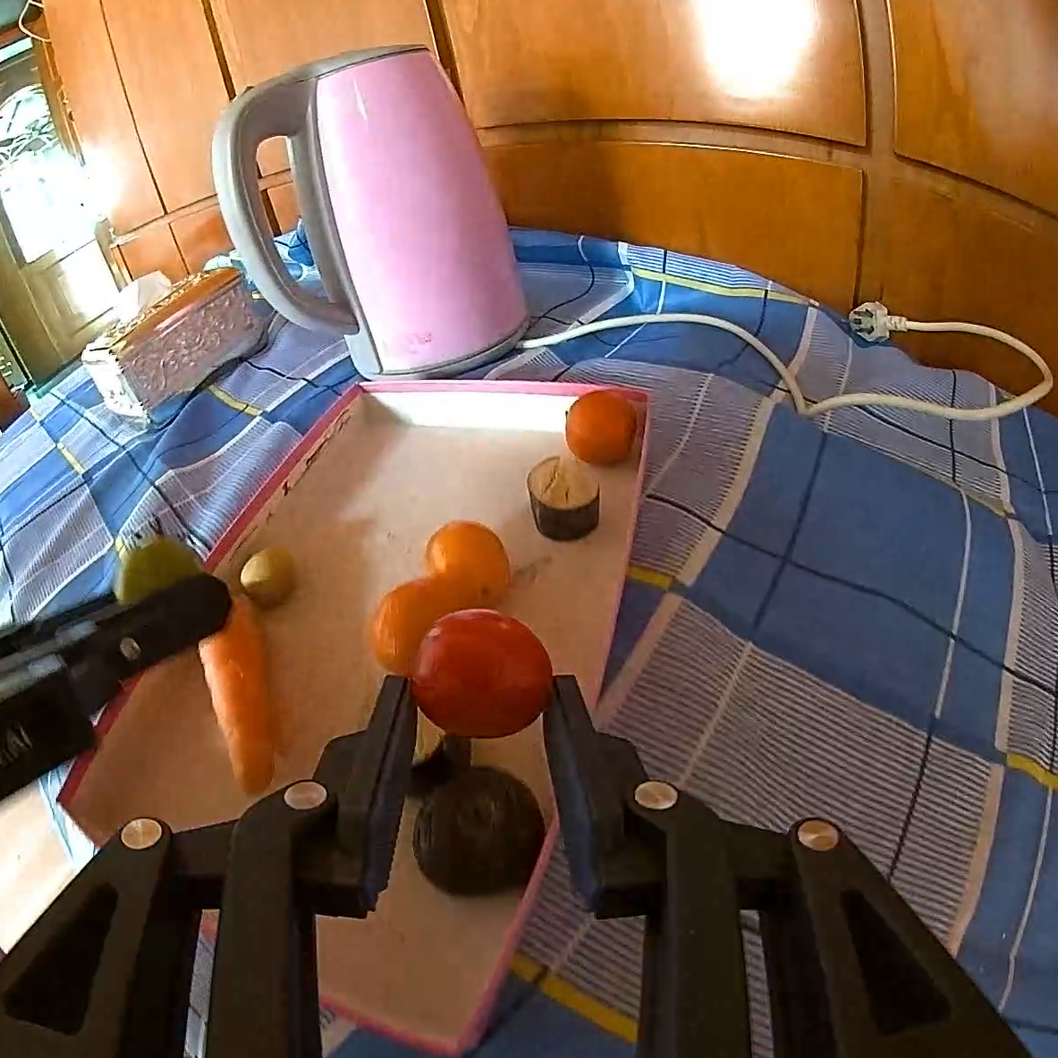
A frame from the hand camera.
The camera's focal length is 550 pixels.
Input: Work out how far the orange at pixel (602, 421) is from the red tomato at pixel (482, 676).
[A] 19cm
[B] 11cm
[C] 7cm
[D] 31cm
Output: [A]
Input: the red tomato how wide
[A] 9cm
[B] 3cm
[C] 5cm
[D] 16cm
Output: [B]
Input: how far away is the pink kettle from the camera in this shot
[A] 31cm
[B] 65cm
Output: [A]
